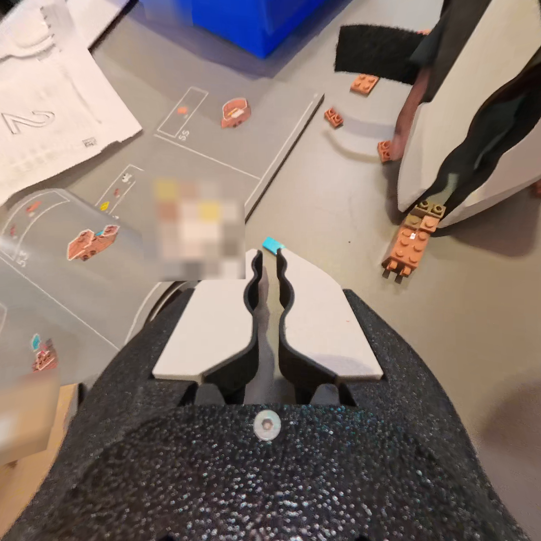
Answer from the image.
For the spot at pixel <299, 112> versus the spot at pixel <530, 192>, closer to the camera is the spot at pixel <530, 192>.
The spot at pixel <184, 89> appears at a camera distance of 22 cm.
Between the spot at pixel <279, 206> and the spot at pixel <159, 356>, the lens is nearest to the spot at pixel <159, 356>.
